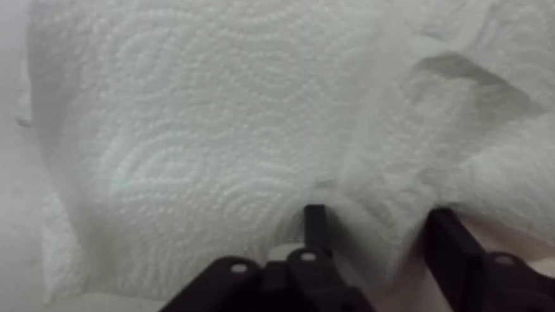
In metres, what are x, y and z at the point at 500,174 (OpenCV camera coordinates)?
(0.074, 0.006, 0.150)

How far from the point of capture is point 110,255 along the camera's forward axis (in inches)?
6.90

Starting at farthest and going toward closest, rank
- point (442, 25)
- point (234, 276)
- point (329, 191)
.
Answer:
1. point (329, 191)
2. point (442, 25)
3. point (234, 276)

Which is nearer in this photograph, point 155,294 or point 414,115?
point 414,115

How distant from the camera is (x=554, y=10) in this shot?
0.137 metres

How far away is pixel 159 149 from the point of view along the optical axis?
16.1cm

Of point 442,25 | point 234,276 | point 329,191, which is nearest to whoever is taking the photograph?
point 234,276

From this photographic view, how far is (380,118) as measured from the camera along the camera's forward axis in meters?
0.151

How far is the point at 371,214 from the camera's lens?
0.159m

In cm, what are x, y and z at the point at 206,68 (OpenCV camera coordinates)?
(-2.3, -2.8, 15.2)

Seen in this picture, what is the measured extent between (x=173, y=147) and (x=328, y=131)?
53 millimetres

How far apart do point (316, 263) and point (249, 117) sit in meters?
0.058

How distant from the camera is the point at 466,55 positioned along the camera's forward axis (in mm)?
139

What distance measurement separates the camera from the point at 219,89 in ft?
0.507

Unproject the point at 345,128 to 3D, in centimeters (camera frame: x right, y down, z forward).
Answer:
(2.3, -0.9, 15.7)

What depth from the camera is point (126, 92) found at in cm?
15.6

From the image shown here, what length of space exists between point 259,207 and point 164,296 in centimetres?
5.4

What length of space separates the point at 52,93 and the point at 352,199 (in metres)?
0.106

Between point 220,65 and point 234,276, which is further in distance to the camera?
point 220,65

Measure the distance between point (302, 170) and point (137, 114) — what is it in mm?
59

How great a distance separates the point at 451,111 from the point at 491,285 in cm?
6.0

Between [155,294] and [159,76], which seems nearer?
[159,76]

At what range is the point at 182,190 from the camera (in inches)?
6.44
